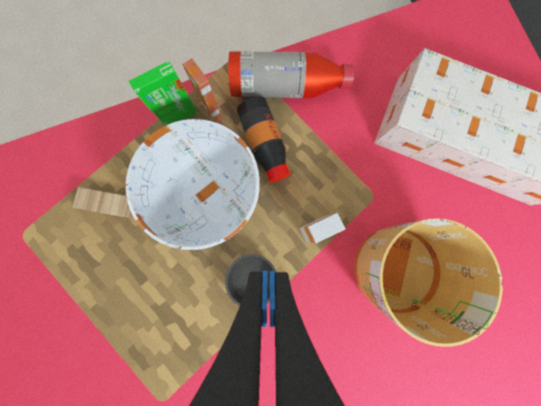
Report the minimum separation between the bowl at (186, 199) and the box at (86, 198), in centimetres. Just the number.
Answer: 3.7
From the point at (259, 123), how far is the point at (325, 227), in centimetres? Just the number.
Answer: 15.2
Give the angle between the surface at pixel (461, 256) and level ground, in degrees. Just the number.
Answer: 86
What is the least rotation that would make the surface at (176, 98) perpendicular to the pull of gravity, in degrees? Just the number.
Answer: 90
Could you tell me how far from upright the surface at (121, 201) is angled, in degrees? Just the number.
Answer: 90
